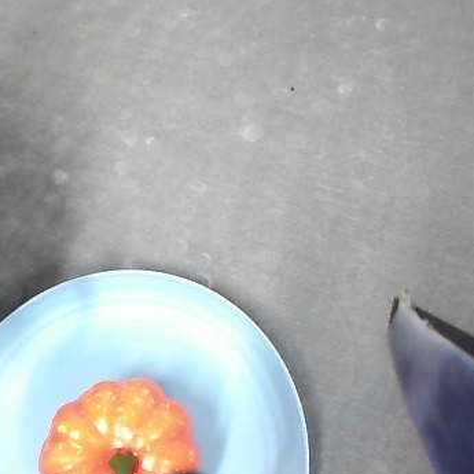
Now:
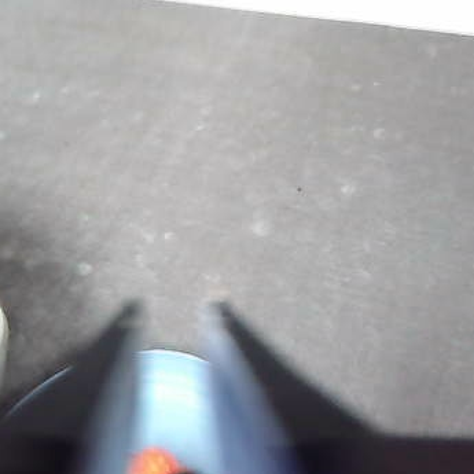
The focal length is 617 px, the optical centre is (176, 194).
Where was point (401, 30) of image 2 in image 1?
out of view
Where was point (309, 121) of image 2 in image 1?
[306, 9]
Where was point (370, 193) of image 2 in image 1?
[368, 93]
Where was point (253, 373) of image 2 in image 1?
on the gripper
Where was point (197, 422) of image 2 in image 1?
[181, 341]
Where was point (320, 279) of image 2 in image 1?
[312, 190]
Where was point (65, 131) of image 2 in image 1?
[33, 16]
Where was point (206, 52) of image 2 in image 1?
out of view
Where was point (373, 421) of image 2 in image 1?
[360, 339]
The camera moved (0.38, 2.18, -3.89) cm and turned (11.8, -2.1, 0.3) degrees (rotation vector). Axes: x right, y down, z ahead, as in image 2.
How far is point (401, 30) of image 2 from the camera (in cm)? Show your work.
In image 1: out of view, so can't triangulate
Estimated depth ≈ 69.5 cm
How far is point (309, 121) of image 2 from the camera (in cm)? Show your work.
In image 1: (306, 9)
Lens distortion: small
With the camera's turn undone = (306, 9) rotated by (-11.8, 2.1, -0.3) degrees = (324, 140)
Disparity in y = 140 - 121 = 19 px
Pixels from centre = 140 - 194 = -54 px
Depth = (focal length × move down - pixels from centre × move ahead) / disparity = (617 × 2.18 - (-54) × (-3.89)) / 19 = (1345.06 - 210.06) / 19 = 1135 / 19 = 59.7 cm
